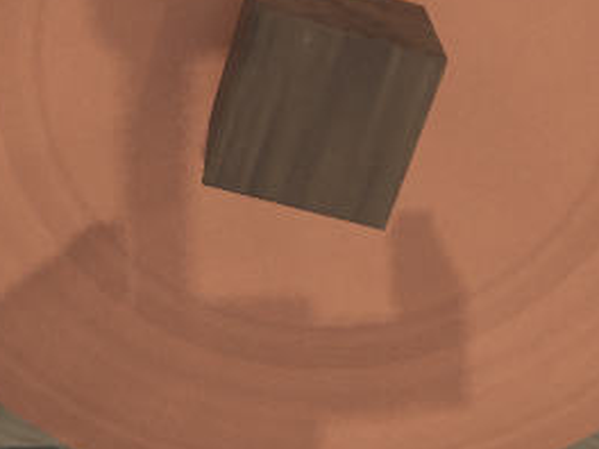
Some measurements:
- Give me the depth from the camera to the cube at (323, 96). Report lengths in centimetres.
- approximately 22.1 centimeters
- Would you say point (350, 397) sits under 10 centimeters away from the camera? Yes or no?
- no
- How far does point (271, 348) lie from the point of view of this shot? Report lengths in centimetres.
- approximately 29.4 centimeters
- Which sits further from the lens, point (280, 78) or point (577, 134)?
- point (577, 134)
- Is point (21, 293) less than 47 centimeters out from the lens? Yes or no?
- yes
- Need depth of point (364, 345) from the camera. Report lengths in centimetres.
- approximately 29.5 centimeters
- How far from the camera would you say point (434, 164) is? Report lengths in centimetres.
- approximately 27.3 centimeters
